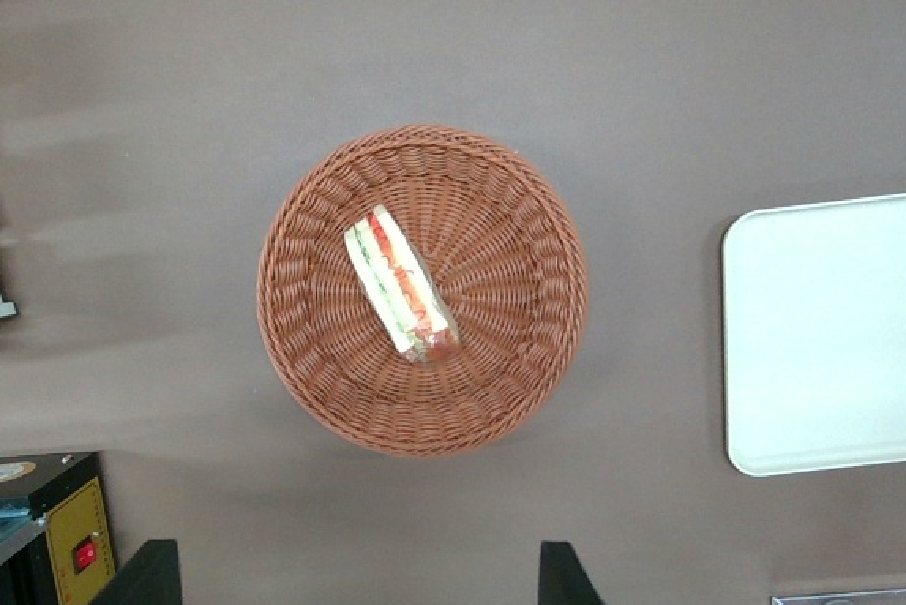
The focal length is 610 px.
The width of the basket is 293 mm.
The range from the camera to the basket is 575 mm.
